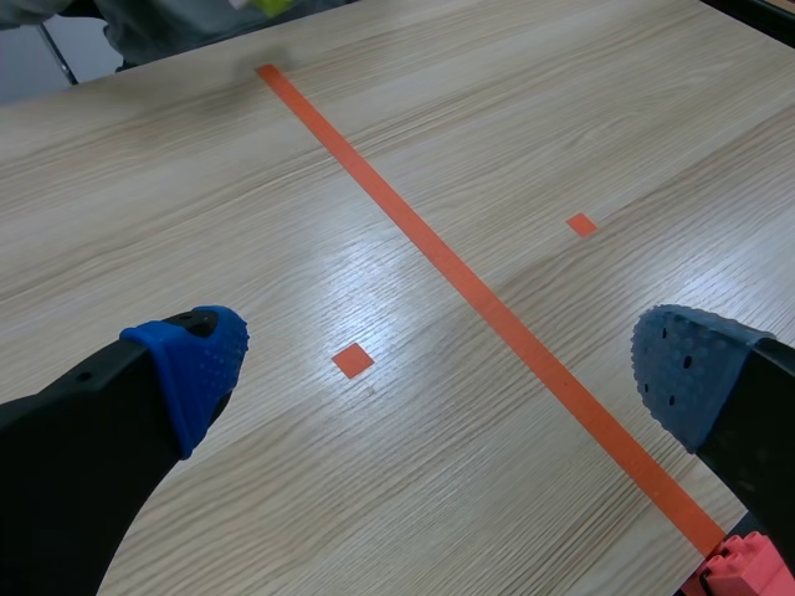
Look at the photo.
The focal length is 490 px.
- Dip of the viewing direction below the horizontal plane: 58 degrees
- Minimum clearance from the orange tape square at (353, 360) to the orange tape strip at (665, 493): 3.1 inches
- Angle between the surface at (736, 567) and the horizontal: 86 degrees
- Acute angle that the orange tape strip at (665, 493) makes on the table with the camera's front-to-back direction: 39 degrees
